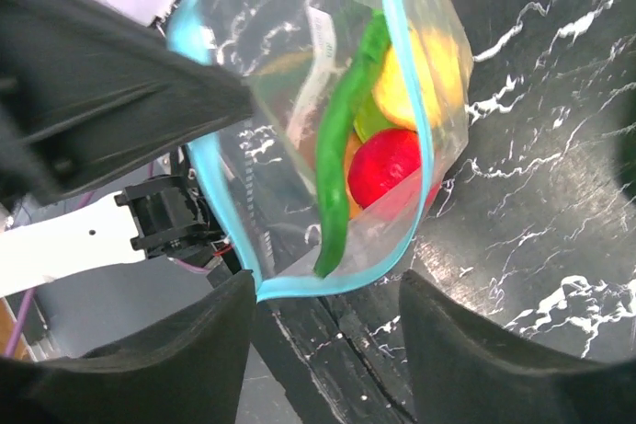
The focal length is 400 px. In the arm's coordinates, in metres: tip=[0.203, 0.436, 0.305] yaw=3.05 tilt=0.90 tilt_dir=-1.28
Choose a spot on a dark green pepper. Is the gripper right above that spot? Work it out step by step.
Dark green pepper: at (332, 221)
Going straight down, the gripper lands at: (366, 259)
Error right in the picture ≈ -0.018 m
Error up in the picture ≈ 0.018 m
Picture right, in the arm's axes = (cos(yaw), sin(yaw)) = (cos(3.05), sin(3.05)) = (-0.996, 0.091)
Picture up, in the arm's axes = (-sin(yaw), cos(yaw)) = (-0.091, -0.996)
Move = error right × picture right + error up × picture up = -0.018 × (-0.996, 0.091) + 0.018 × (-0.091, -0.996) = (0.016, -0.020) m
Target = tip + move = (0.203, 0.436) + (0.016, -0.020) = (0.219, 0.416) m
Distance to move = √(0.016² + (-0.020)²) = 0.026 m
Lined up (within 0.02 m)? 0.026 ≥ 0.02, so no
